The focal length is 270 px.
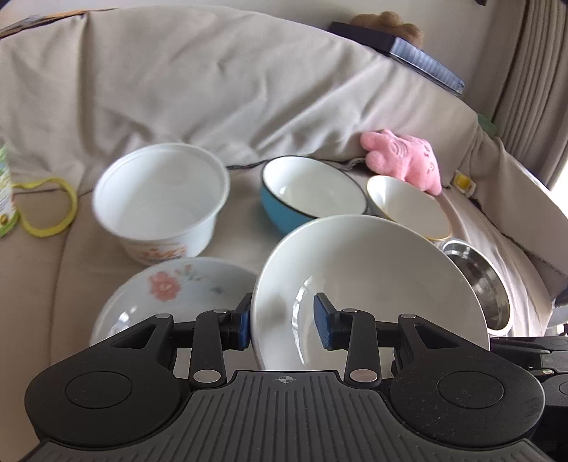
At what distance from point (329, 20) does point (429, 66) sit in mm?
300

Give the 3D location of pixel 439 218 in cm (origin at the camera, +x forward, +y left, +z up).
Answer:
(38.5, -25.6, 2.6)

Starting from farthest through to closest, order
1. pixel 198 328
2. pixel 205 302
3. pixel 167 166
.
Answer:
pixel 167 166
pixel 205 302
pixel 198 328

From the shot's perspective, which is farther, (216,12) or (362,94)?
(362,94)

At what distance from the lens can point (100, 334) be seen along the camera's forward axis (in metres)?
0.162

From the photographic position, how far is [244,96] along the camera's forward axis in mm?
407

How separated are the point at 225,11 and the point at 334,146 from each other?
1.154ft

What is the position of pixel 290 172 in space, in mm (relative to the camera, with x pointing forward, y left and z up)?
(361, -9, 85)

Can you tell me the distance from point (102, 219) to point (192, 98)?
26.9 cm

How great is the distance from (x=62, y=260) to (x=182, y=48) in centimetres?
34.9

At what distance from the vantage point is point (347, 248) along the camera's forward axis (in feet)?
0.574

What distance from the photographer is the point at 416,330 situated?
82 mm

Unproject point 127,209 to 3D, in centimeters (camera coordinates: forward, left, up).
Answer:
(27.2, 18.3, 2.8)

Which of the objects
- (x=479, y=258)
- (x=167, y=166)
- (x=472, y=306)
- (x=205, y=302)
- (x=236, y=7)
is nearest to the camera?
(x=472, y=306)

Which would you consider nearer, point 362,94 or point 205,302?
point 205,302

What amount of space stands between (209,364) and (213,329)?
20 mm

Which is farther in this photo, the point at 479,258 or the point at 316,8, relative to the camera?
the point at 316,8

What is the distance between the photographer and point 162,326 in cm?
8.1

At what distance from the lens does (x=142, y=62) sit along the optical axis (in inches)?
11.86

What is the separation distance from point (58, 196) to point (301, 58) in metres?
0.477

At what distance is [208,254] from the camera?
0.294 metres

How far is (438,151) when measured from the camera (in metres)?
0.688

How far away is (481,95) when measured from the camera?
84.5cm
